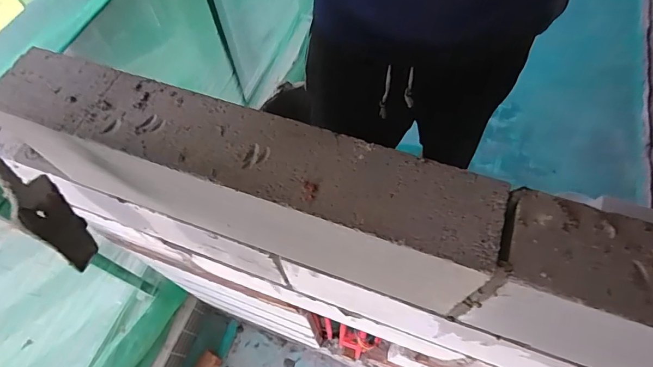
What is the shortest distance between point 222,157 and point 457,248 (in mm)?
251

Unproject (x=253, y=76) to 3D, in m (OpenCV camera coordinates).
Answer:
(-0.398, -0.587, 2.196)

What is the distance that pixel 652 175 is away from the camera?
2.22 metres

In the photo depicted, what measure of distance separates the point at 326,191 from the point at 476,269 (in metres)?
0.15

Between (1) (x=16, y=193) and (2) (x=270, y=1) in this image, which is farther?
(2) (x=270, y=1)

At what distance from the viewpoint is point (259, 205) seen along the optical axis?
1.380ft

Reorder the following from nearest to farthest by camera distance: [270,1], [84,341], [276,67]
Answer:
1. [84,341]
2. [270,1]
3. [276,67]

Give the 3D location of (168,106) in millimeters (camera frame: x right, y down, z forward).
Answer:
(-180, -87, 457)

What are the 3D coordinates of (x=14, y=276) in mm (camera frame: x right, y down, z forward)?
(-823, 245, 1073)

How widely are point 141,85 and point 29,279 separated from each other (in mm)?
960

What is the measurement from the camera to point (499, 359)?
2.089 feet

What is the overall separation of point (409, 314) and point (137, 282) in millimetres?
1380

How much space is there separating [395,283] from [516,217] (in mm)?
168

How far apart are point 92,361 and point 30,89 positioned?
1.50 metres

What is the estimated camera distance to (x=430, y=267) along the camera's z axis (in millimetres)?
389

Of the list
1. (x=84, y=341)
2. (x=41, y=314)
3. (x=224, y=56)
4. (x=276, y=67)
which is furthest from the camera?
(x=276, y=67)

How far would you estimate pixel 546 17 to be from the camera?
52.3cm

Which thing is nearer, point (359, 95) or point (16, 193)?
point (16, 193)

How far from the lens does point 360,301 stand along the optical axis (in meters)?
0.62

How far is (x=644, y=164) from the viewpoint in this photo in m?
2.28

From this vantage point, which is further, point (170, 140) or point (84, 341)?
point (84, 341)

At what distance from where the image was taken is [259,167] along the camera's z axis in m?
0.42

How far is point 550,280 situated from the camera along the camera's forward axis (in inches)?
13.77
